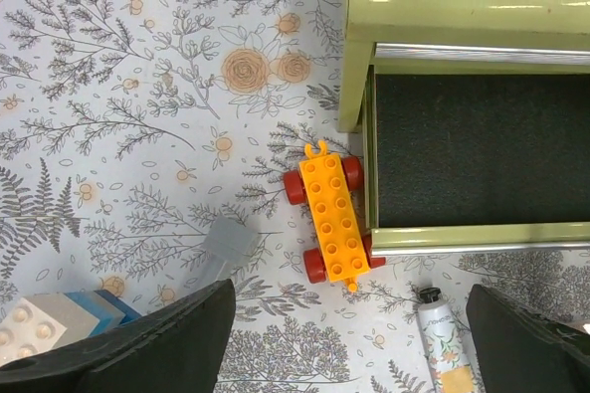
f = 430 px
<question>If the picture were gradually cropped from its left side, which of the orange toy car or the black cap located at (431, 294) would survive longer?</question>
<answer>the black cap</answer>
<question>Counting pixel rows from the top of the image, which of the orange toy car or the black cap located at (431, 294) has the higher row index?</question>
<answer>the black cap</answer>
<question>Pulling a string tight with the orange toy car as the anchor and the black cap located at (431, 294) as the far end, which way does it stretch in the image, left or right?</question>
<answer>right</answer>
